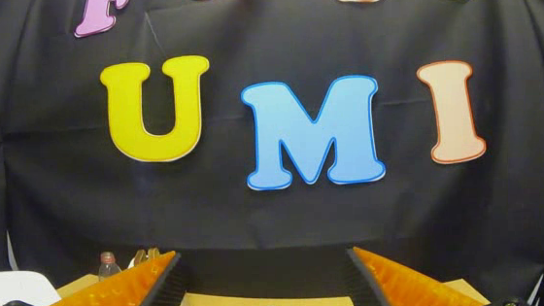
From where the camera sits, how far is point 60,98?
2.669 ft

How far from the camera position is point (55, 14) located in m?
0.835

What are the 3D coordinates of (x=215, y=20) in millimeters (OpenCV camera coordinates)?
(-159, -418, 798)

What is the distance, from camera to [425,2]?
741mm

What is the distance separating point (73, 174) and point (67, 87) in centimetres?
30.9

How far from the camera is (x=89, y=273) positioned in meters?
0.806

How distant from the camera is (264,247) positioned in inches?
30.27

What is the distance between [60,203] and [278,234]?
67.3 centimetres

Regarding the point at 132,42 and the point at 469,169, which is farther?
the point at 132,42

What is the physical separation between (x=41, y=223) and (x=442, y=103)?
1280 millimetres

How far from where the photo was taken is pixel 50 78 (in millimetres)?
820

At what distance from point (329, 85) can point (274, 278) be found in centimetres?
58.4

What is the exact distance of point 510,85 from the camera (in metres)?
0.663

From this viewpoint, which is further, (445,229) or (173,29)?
(173,29)

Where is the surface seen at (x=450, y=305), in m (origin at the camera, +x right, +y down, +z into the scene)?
(0.065, 0.066, 0.088)

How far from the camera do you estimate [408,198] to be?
731 mm

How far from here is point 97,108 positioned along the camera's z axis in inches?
31.57

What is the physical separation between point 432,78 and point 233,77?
1.745 feet

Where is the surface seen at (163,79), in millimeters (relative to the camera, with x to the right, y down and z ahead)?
(-298, -226, 803)

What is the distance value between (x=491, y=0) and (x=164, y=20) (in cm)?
104.1
